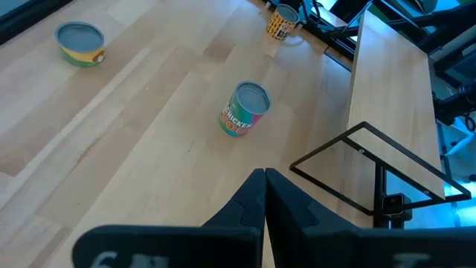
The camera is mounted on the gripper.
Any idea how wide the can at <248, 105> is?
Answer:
0.057 m
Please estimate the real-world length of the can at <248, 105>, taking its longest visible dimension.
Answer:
0.099 m
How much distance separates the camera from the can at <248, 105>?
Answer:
0.389 m
